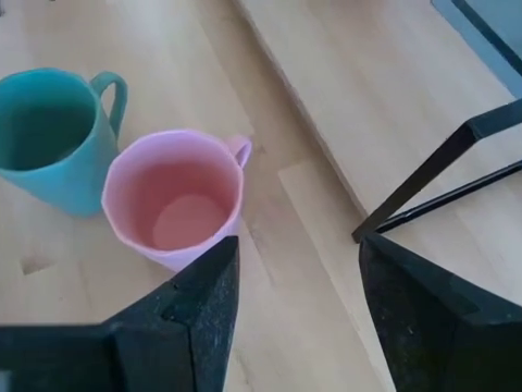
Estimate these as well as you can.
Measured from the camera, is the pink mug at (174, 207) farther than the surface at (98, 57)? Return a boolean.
false

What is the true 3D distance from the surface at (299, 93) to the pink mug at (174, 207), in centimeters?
15.5 centimeters

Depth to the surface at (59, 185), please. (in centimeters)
25.4 centimeters

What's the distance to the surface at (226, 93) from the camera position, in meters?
0.380 meters

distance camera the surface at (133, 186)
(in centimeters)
25.6 centimeters

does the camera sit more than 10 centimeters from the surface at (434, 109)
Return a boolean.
true

